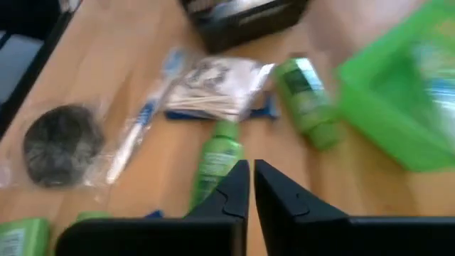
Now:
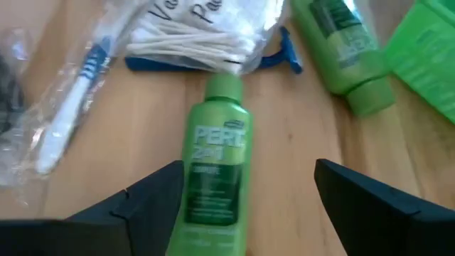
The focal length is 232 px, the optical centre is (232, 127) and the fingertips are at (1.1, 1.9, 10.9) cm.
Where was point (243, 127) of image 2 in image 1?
[235, 154]
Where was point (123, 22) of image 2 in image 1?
[164, 90]
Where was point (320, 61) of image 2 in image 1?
[290, 112]
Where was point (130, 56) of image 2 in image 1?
[168, 110]
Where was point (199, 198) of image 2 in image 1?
[203, 195]
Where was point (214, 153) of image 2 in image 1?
[215, 169]
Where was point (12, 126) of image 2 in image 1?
[96, 153]
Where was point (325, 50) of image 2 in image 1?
[292, 105]
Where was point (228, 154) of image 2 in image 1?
[224, 170]
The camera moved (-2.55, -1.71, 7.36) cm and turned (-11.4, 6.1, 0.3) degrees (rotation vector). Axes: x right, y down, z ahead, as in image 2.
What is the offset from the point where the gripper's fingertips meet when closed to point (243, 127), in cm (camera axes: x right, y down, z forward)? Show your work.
Match in image 1: (235, 154)
Lens distortion: small
Without the rotation = (235, 154) rotated by (11.4, -6.1, -0.3) degrees = (210, 108)
Disparity in x = 210 - 243 = -33 px
Pixels from centre = 210 - 232 = -22 px
Depth = (focal length * move right - pixels from centre * move ahead) / disparity = (232 * (-2.55) - (-22) * 7.36) / (-33) = (-591.6 - (-161.92)) / (-33) = -429.68 / (-33) = 13.0 cm
Right of the camera = (x - centre x) * depth / focal length = (243 - 232) * 13.0 / 232 = 0.6 cm
Down from the camera = (y - centre y) * depth / focal length = (127 - 127) * 13.0 / 232 = 0.0 cm
From the fingertips = (right, down, depth) - fingertips = (0.6, 0.0, 13.0) - (1.1, 1.9, 10.9) = (-0.5, -1.9, 2.1) cm
Between the fingers? no
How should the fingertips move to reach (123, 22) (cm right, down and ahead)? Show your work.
Match in image 1: (164, 90)
Lens distortion: small
Without the rotation = (164, 90) rotated by (11.4, -6.1, -0.3) degrees = (131, 38)
Disparity in y = 38 - 22 = 16 px
Pixels from centre = 38 - 127 = -89 px
Depth = (focal length * move down - pixels from centre * move ahead) / disparity = (232 * (-1.71) - (-89) * 7.36) / 16 = (-396.72 - (-655.04)) / 16 = 258.32 / 16 = 16.1 cm
Right of the camera ~ -7.7 cm
Down from the camera ~ -7.4 cm
From the fingertips = (right, down, depth) - fingertips = (-7.7, -7.4, 16.1) - (1.1, 1.9, 10.9) = (-8.8, -9.3, 5.2) cm
Between the fingers? no
